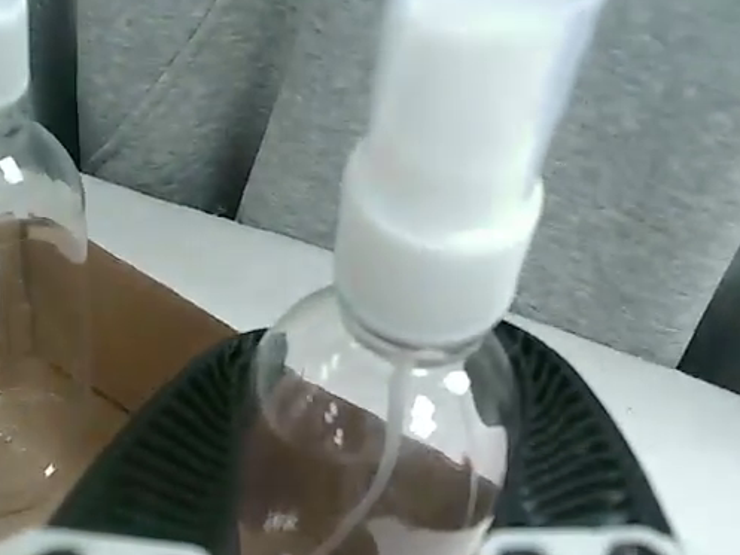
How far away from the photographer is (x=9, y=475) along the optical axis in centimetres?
17.4

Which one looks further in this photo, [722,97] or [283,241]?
[283,241]

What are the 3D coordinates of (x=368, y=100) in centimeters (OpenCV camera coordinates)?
(-0.1, -6.4, 24.1)

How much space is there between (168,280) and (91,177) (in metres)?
0.082

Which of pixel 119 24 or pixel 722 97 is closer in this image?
pixel 722 97

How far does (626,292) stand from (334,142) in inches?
4.91

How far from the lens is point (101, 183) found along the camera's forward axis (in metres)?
0.300

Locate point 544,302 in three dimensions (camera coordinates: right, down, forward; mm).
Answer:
(70, 10, 269)

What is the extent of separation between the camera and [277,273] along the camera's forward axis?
10.67 inches

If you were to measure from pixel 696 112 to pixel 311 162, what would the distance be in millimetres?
136

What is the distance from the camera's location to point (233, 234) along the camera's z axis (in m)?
0.285

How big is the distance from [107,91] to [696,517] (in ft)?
0.942

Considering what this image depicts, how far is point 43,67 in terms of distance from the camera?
1.081 ft

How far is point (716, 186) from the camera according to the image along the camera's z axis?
217 mm

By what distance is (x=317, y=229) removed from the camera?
28.0cm

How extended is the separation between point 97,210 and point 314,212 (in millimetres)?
92

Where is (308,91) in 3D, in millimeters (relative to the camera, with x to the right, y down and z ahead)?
(-22, -69, 247)

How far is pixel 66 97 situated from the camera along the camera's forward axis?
34.1 centimetres

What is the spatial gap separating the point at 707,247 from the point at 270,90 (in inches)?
7.25

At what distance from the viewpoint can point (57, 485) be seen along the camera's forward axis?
0.179 metres
